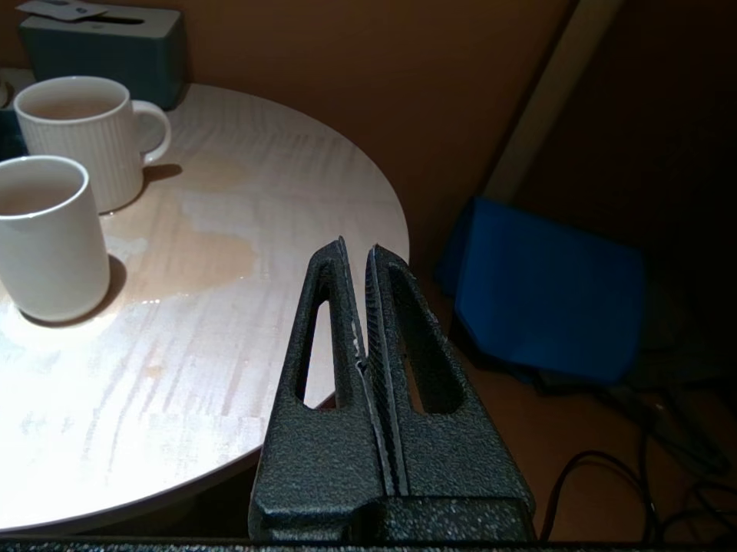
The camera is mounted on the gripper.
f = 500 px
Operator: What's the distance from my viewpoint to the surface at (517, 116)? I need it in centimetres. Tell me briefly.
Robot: Depth: 77.5 cm.
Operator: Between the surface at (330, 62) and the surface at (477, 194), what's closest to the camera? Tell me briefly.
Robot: Should be the surface at (330, 62).
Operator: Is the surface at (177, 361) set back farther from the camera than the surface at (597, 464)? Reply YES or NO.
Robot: NO
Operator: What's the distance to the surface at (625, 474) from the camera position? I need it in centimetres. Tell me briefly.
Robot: I'd estimate 66.1 cm.
